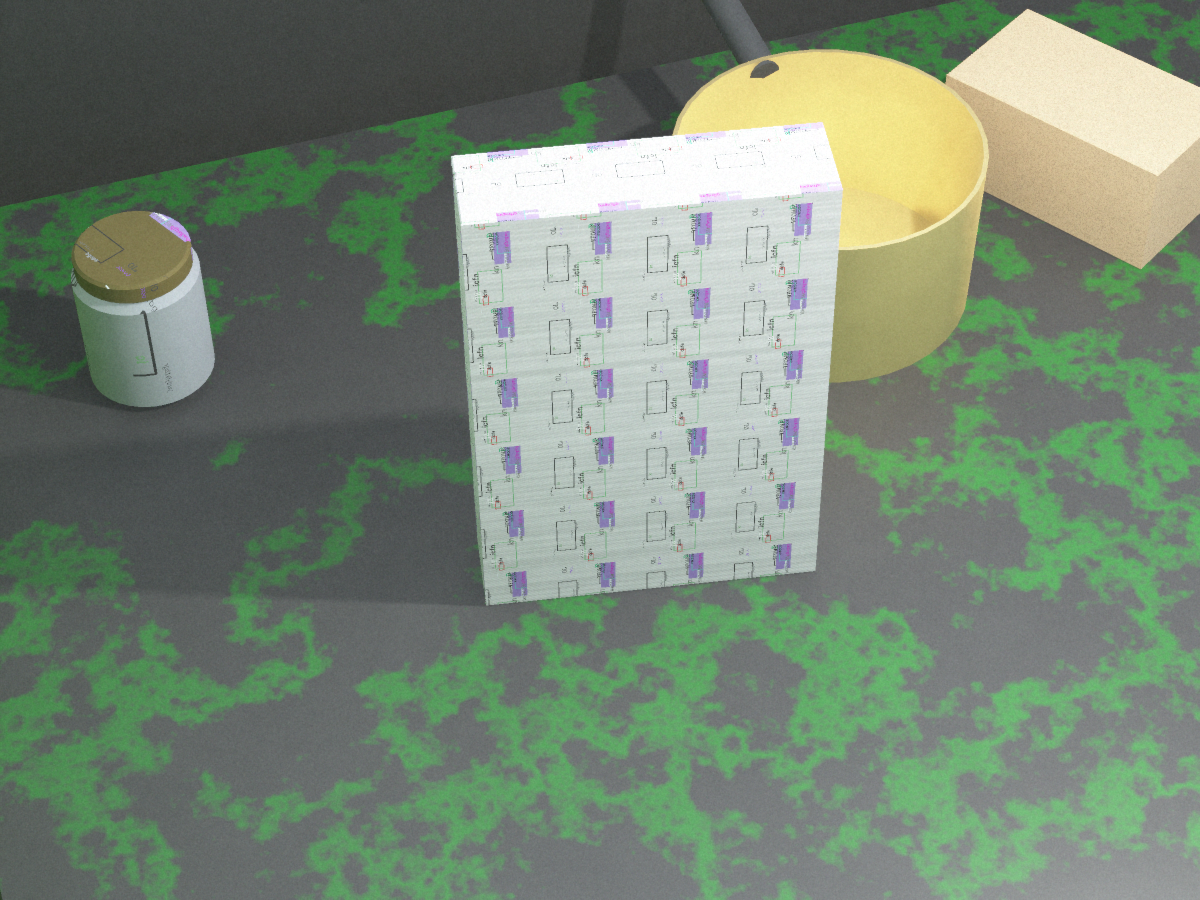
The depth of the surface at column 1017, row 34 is 5.8 feet.
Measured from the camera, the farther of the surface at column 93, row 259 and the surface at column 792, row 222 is the surface at column 93, row 259.
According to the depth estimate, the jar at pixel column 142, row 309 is 5.2 feet from the camera.
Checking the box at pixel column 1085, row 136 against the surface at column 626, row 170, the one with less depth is the surface at column 626, row 170.
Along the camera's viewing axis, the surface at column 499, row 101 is 6.1 feet out.
